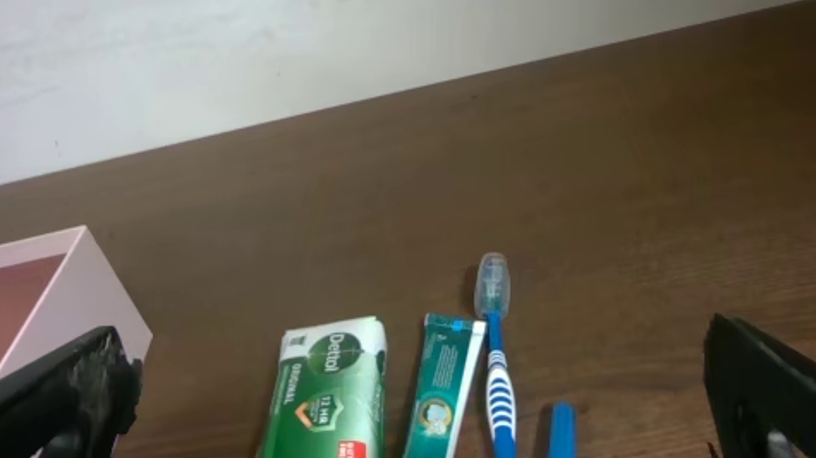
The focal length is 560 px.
To crop this photo so the green Dettol pack is cut out but the green toothpaste tube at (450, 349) stays in, which side should be trimmed: right or left?
left
If a scanner bar swept this photo starting at its right side, which would it pass over sooner, the green Dettol pack or the green toothpaste tube?
the green toothpaste tube
If the photo is revealed on screen with an upward wipe, which of the green Dettol pack or the green toothpaste tube shows up first?
the green Dettol pack
